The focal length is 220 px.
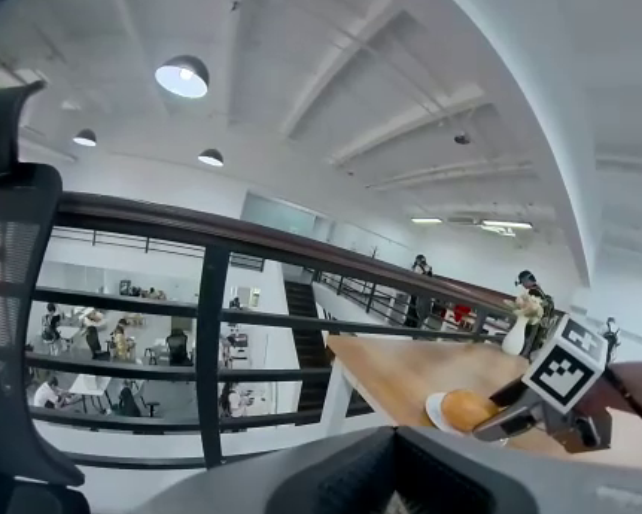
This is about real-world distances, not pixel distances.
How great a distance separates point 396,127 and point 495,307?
3.783 metres

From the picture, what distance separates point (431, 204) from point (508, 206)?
208.9 cm

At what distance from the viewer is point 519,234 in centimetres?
409.3

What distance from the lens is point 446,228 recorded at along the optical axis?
18.563 ft

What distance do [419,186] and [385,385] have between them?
576.8 cm

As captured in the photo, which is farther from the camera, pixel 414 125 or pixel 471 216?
pixel 471 216

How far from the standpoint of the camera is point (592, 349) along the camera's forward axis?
109 millimetres

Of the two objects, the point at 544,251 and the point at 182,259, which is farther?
the point at 182,259

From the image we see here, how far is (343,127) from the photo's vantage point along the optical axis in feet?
15.398

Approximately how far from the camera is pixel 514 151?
8.679 ft

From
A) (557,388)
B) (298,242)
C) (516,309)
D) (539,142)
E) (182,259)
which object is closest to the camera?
(557,388)

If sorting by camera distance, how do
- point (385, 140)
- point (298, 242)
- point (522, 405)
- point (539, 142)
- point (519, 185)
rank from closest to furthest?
point (522, 405) → point (298, 242) → point (539, 142) → point (519, 185) → point (385, 140)

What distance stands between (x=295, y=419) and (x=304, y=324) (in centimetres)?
36.0

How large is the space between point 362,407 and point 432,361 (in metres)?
0.441

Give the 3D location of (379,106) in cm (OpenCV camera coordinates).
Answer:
(84.6, -264.9, 364.0)

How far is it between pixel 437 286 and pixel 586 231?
3.060 meters

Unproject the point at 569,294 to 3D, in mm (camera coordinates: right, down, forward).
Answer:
(5077, 469, 2843)

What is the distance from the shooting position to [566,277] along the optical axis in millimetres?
2991

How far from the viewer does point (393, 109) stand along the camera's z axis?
353.5 centimetres

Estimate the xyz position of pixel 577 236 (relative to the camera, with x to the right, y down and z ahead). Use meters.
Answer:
(2.853, -0.457, 1.588)

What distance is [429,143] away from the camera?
3.741 m

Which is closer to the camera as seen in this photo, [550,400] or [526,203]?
[550,400]

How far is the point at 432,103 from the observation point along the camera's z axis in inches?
107.00
